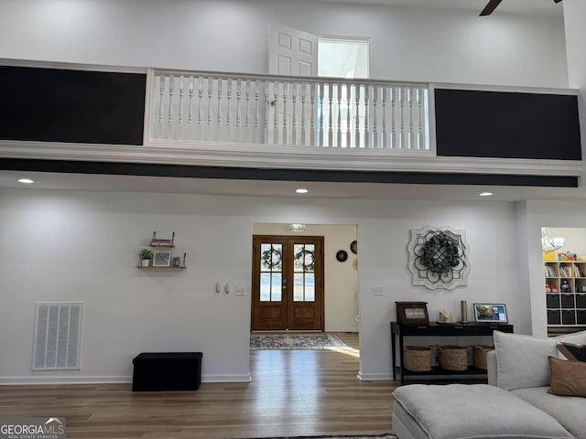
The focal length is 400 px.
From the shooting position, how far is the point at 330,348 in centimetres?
707

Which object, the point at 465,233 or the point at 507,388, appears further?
the point at 465,233

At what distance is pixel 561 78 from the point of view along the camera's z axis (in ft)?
20.3

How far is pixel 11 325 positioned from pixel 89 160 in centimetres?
250

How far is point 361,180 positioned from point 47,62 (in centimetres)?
335

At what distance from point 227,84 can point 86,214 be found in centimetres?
250

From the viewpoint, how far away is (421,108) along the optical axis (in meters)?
4.34

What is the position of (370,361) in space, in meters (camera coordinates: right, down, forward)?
(1.01, 1.86, 5.19)

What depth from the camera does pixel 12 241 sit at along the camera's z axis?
16.0 feet

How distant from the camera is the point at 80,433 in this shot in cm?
338

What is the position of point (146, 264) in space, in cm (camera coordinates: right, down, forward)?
(-183, 57, 497)

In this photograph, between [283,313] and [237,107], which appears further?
[283,313]

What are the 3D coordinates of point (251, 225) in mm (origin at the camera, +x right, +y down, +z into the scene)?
(-550, 79, 5238)

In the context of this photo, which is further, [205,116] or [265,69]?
[265,69]

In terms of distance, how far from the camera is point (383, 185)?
438cm

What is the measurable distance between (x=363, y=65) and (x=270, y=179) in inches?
115

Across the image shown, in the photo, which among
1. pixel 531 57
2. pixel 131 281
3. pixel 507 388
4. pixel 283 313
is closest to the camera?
pixel 507 388

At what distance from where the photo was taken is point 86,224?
5.02 metres

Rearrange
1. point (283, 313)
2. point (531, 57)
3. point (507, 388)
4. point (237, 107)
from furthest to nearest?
point (283, 313) → point (531, 57) → point (237, 107) → point (507, 388)

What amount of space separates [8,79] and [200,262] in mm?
2794

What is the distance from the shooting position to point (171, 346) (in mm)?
4984

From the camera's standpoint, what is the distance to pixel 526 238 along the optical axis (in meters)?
5.33

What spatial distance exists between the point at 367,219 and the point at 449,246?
1.15 metres
